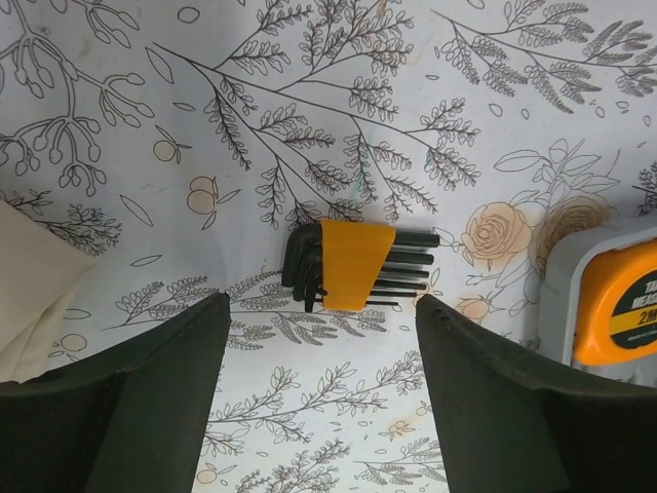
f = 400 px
Question: Which way to the cloth bag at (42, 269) from the tool tip, left or right? Tell me briefly.
Answer: Left!

